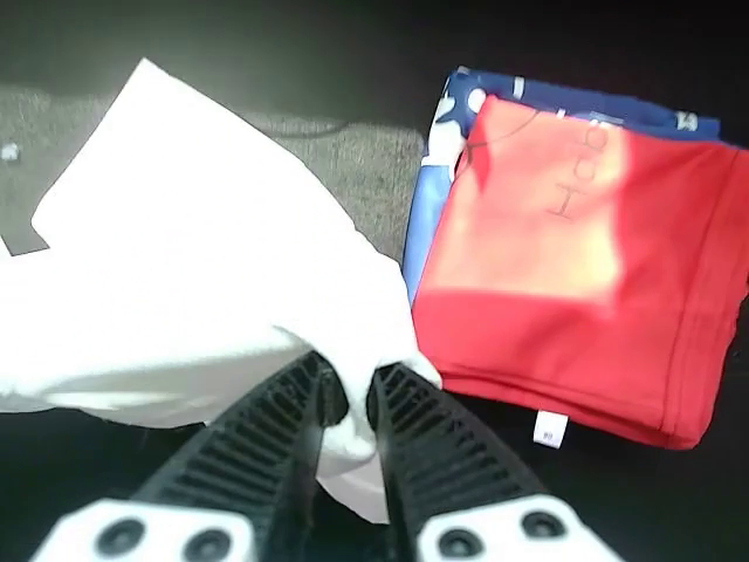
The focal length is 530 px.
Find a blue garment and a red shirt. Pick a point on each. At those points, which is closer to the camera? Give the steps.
Blue garment: at (466, 90), depth: about 29.1 cm
Red shirt: at (581, 293), depth: about 26.1 cm
Comparison: 26.1 < 29.1
Answer: red shirt
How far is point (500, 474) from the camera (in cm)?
9.2
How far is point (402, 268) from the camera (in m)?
0.30
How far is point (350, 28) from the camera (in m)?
0.32
